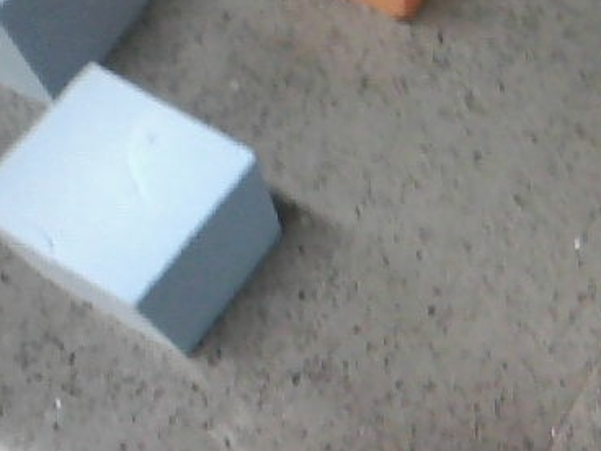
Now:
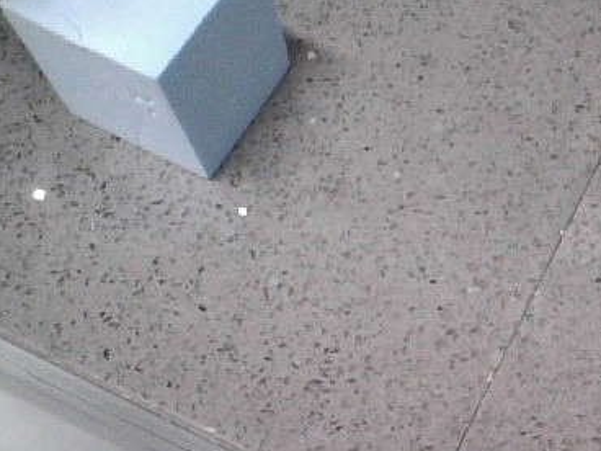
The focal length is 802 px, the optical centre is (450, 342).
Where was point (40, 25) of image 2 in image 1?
[8, 232]
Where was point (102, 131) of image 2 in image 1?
[72, 296]
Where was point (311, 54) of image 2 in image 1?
[304, 221]
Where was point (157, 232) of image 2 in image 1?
[127, 414]
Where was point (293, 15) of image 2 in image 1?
[288, 177]
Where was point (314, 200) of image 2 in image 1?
[297, 384]
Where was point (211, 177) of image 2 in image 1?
[189, 354]
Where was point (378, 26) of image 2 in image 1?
[378, 194]
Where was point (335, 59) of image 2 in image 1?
[330, 228]
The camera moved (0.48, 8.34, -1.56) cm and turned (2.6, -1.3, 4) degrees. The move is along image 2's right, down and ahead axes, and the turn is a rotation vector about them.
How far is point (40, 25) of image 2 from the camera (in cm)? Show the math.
Same point in image 1: (8, 232)
Lens distortion: small
Corrected for the turn = (8, 232) rotated by (-2.6, 1.3, -4) degrees = (28, 300)
Disparity in y = 300 - 25 = 275 px
Pixels from centre = 300 - 342 = -42 px
Depth = (focal length × move down - pixels from centre × move ahead) / disparity = (802 × 8.34 - (-42) × (-1.56)) / 275 = (6688.68 - 65.52) / 275 = 6623.16 / 275 = 24.1 cm
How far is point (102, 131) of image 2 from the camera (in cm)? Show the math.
Same point in image 1: (72, 296)
Lens distortion: small
Corrected for the turn = (72, 296) rotated by (-2.6, 1.3, -4) degrees = (93, 358)
Disparity in y = 358 - 131 = 227 px
Pixels from centre = 358 - 342 = 16 px
Depth = (focal length × move down - pixels from centre × move ahead) / disparity = (802 × 8.34 - 16 × (-1.56)) / 227 = (6688.68 - (-24.96)) / 227 = 6713.64 / 227 = 29.6 cm
